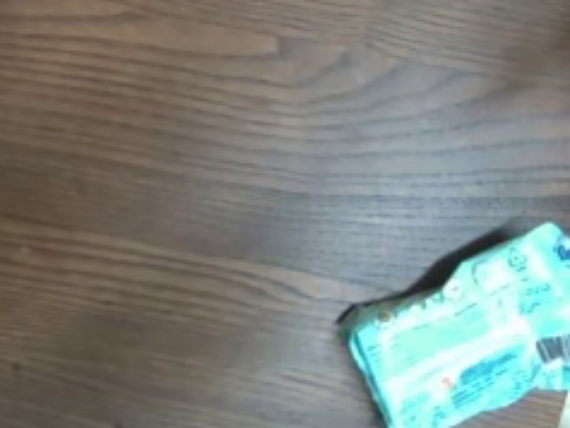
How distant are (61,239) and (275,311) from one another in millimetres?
119

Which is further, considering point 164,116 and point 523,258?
point 164,116

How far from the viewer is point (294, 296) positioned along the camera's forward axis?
419 mm

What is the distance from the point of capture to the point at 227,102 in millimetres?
418

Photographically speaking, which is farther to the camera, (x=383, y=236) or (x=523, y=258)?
(x=383, y=236)

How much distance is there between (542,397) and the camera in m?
0.427

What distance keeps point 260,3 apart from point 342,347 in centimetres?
19.0

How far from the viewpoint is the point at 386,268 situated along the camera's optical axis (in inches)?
16.63

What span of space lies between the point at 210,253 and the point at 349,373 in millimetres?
97

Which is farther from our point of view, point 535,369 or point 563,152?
point 563,152

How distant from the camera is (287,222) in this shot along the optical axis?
0.419 m

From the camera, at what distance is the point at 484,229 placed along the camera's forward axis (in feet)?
1.398

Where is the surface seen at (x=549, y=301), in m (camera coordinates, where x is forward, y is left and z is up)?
(0.389, -0.129, -0.043)

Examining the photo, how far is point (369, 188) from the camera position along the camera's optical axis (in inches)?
16.63

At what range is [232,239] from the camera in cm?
41.7

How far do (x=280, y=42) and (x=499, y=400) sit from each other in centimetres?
21.6

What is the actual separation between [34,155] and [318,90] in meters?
0.156

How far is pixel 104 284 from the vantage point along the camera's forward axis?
16.25 inches

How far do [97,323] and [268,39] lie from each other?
0.176 meters

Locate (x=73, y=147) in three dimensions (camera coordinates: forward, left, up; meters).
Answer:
(0.413, 0.113, 0.035)

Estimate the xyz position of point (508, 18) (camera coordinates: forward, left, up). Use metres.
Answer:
(0.429, -0.124, 0.109)
